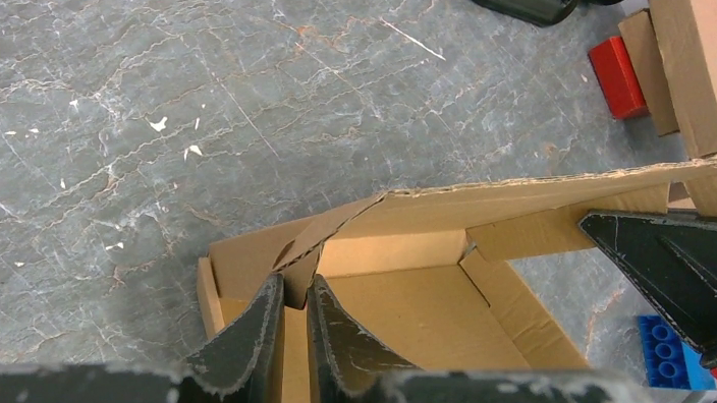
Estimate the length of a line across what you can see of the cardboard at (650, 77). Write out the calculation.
Real size ~ 13.0 cm
Endpoints: (632, 15), (668, 134)
Size in pixels = sqrt((668 - 632)**2 + (134 - 15)**2) = 124 px
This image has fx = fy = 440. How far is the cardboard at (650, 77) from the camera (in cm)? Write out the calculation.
Depth = focal length * real size / size in pixels = 440 * 13.0 / 124 = 46.1 cm
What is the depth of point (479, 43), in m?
0.405
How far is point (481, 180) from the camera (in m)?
0.363
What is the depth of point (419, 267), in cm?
31.3
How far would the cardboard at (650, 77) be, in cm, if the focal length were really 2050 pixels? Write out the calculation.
Depth = focal length * real size / size in pixels = 2050 * 13.0 / 124 = 214.9 cm
